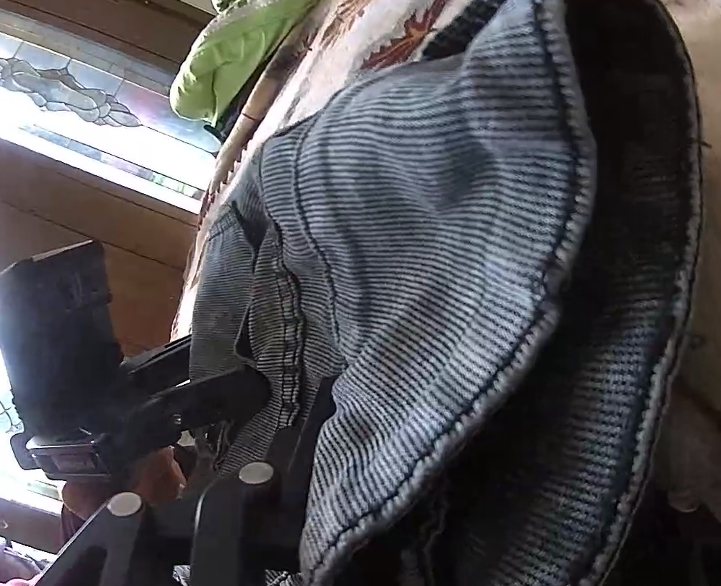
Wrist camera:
Q1. Looking at this photo, is point column 122, row 578 or point column 138, row 145 farther from where the picture was taken?
A1. point column 138, row 145

Q2. In terms of distance from the camera, does point column 126, row 162 exceed point column 32, row 326?
A2. yes

Q3. If you stretched a string from point column 75, row 74 straight to point column 620, row 69, how long would it be? I need it in cm.
A3. 137.0

Q4. Which one is farther, camera-wise: point column 75, row 74 or point column 620, row 69?
A4. point column 75, row 74

Q5. please estimate depth for point column 527, row 238
I need it in cm.
A5. 5.9

Q6. Judging from the image, how far is point column 126, row 162 from point column 122, row 578? I need it in cm.
A6. 123.3

Q7. Not the pixel distance, the real one: how far is point column 527, row 238 from point column 32, row 326? I need it in cm.
A7. 22.1

